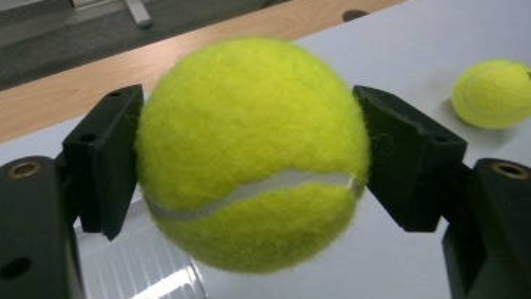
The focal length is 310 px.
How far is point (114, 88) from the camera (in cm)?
37.4
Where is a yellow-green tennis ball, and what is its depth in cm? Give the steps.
Position in the image: (491, 89)
Opposite edges: (490, 61), (490, 128)
Size in pixels = 128 - 61 = 67 px
Physical size ≈ 6.4 cm
Distance from the camera = focal length · physical size / size in pixels = 310 · 6.4 / 67 = 29.6 cm
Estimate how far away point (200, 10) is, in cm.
159.7
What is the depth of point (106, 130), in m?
0.081
